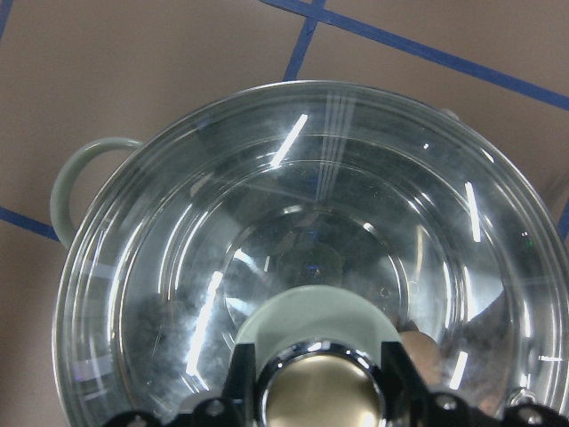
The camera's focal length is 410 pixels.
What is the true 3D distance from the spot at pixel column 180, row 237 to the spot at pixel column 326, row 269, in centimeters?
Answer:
10.5 cm.
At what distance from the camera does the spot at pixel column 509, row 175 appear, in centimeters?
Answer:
18.3 cm.
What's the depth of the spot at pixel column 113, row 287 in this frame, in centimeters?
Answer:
20.7 cm.
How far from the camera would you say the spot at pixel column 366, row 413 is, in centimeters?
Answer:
13.2 cm.
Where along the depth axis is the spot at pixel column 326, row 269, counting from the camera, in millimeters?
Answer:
282 mm.
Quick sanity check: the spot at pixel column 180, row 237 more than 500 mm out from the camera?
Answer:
No.
